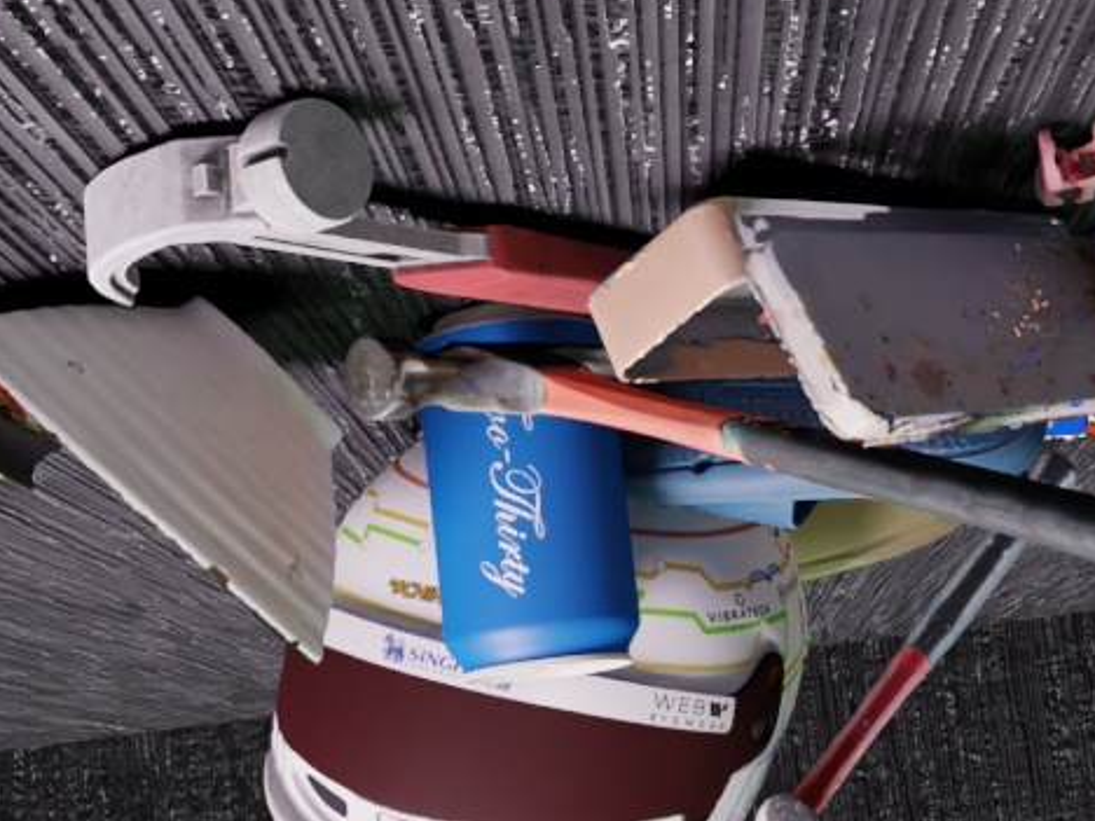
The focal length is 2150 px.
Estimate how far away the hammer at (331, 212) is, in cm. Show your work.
Edges: (85, 242), (629, 255)
True size across the view ≈ 18.9 cm
Size in pixels = √((629 - 85)² + (255 - 242)²) = 544 px
Distance from the camera = focal length · true size / size in pixels = 2150 · 18.9 / 544 = 74.7 cm
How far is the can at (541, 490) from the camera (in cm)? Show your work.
Edges: (502, 305), (548, 675)
True size across the view ≈ 15.1 cm
Size in pixels = √((548 - 502)² + (675 - 305)²) = 373 px
Distance from the camera = focal length · true size / size in pixels = 2150 · 15.1 / 373 = 87.0 cm
